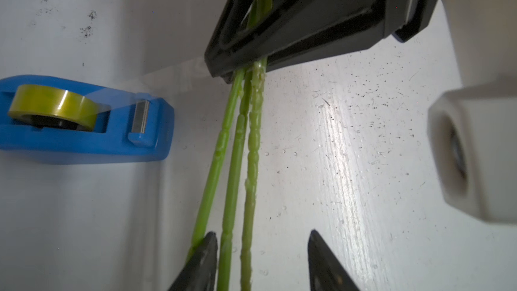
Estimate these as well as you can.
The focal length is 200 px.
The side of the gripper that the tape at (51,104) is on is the left.
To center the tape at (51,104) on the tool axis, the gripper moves 5.5 inches left and 1.6 inches up.
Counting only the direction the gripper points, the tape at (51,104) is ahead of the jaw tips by 2.5 inches.
